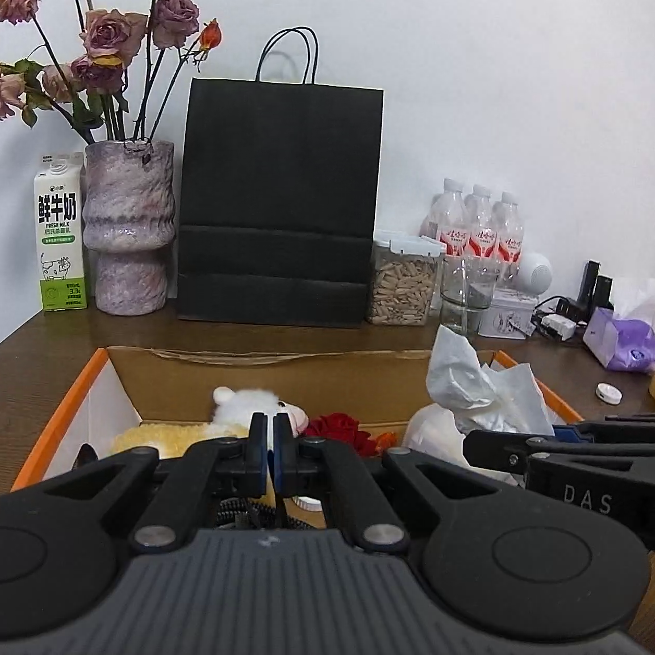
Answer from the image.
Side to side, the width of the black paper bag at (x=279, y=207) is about 10.0 inches.
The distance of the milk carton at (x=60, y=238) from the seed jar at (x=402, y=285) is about 19.4 inches.
